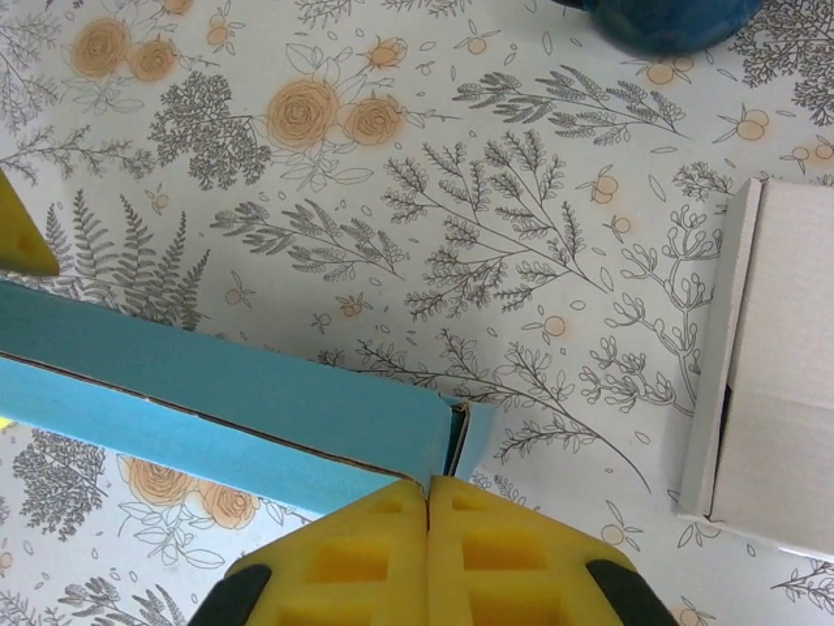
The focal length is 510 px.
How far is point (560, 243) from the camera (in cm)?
23.3
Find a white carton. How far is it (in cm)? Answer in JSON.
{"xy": [782, 378], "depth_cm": 17.8}
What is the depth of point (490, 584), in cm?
6.0
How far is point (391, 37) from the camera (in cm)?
26.9
